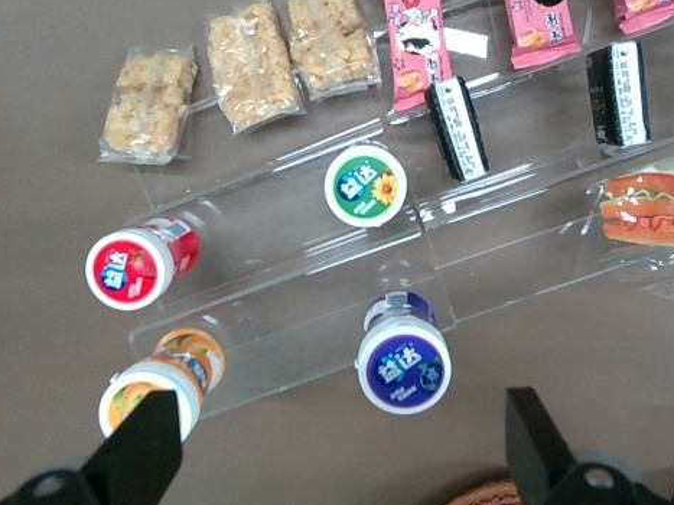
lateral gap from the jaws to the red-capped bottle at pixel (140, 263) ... 16 cm to the left
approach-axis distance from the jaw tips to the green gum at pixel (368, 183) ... 23 cm
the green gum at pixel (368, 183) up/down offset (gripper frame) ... 4 cm up
